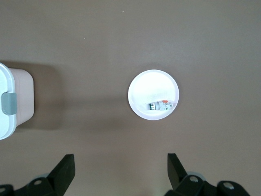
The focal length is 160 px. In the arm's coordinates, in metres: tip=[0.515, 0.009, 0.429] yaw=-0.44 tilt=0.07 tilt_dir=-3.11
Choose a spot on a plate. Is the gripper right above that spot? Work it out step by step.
Plate: at (147, 86)
Where the gripper would land: (134, 97)
Offset right in the image ≈ 0.047 m
Offset up in the image ≈ 0.040 m
Image right, in the arm's axes = (cos(yaw), sin(yaw)) = (cos(-0.44), sin(-0.44)) = (0.905, -0.426)
Image up, in the arm's axes = (-sin(yaw), cos(yaw)) = (0.426, 0.905)
Move = offset right × image right + offset up × image up = 0.047 × (0.905, -0.426) + 0.040 × (0.426, 0.905) = (0.060, 0.016) m
New position = tip + move = (0.515, 0.009) + (0.060, 0.016) = (0.575, 0.025) m
Distance to move = √(0.060² + 0.016²) = 0.062 m
Lined up (within 0.02 m)? 0.062 ≥ 0.02, so no
